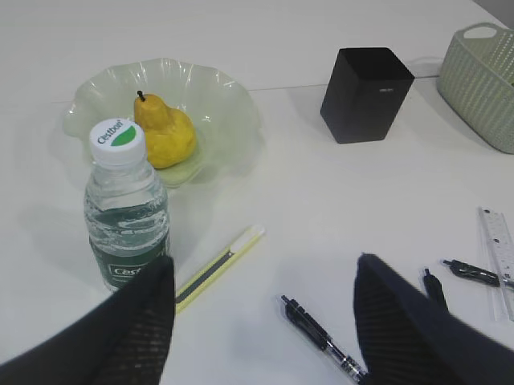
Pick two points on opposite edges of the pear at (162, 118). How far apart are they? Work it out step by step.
Actual size: about 7.9 cm
Opposite edges: (154, 94), (177, 163)
Apparent size = sqrt((177 - 154)^2 + (163 - 94)^2) = 73 px
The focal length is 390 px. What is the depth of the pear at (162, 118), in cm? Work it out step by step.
Depth = focal length * actual size / apparent size = 390 * 7.9 / 73 = 42.2 cm
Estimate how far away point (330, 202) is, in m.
0.467
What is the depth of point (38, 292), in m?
0.352
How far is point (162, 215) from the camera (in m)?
0.295
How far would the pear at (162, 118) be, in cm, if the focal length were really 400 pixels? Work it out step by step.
Depth = focal length * actual size / apparent size = 400 * 7.9 / 73 = 43.3 cm
